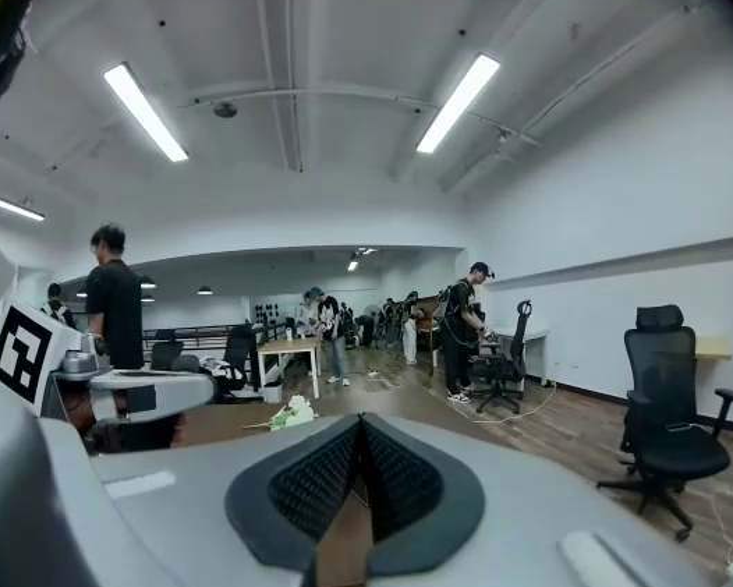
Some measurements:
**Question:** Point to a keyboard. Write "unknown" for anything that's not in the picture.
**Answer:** unknown

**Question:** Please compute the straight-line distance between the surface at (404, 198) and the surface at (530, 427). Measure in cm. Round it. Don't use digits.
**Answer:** Three hundred forty-eight centimetres.

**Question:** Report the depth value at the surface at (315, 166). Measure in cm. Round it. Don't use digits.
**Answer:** Two hundred ninety-seven centimetres.

